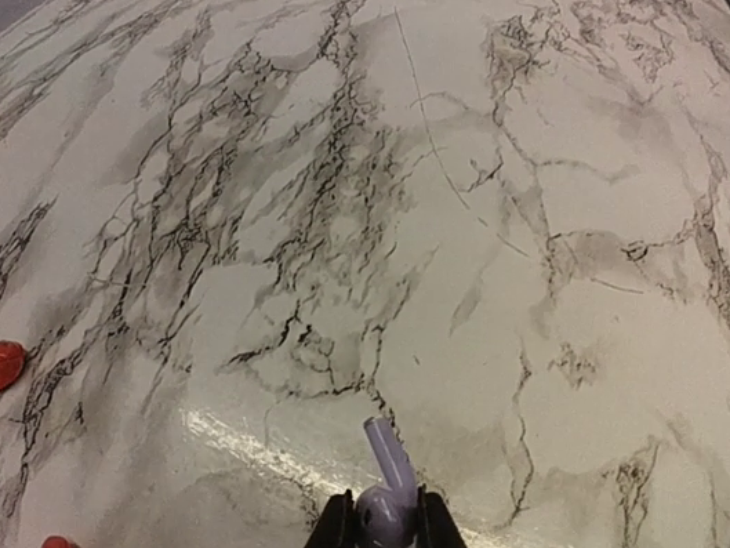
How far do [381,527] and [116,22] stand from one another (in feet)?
1.28

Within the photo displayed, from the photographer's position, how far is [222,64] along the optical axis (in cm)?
24.6

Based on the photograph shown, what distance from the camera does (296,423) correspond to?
13.5cm

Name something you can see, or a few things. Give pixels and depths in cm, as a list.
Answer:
- lilac earbud (391,494): 9.5 cm

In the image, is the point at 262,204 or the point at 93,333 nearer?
the point at 93,333

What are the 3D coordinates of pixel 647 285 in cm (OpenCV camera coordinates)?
(10.9, 0.4, 15.7)

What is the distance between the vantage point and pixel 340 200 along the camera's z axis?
0.599 feet

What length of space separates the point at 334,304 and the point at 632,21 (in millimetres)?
328

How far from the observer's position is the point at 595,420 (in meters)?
0.13

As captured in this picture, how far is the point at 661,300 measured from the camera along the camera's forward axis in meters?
0.15

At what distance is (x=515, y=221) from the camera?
0.574 feet

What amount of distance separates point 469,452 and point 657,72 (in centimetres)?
26.9

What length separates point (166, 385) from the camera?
0.14m

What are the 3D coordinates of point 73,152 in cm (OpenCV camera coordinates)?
(-15.6, -6.4, 21.1)

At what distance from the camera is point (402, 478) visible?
97mm

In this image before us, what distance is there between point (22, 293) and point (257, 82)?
0.16 metres

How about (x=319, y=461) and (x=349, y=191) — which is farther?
(x=349, y=191)

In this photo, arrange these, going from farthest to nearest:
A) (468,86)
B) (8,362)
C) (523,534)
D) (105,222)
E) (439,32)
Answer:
(439,32), (468,86), (105,222), (8,362), (523,534)
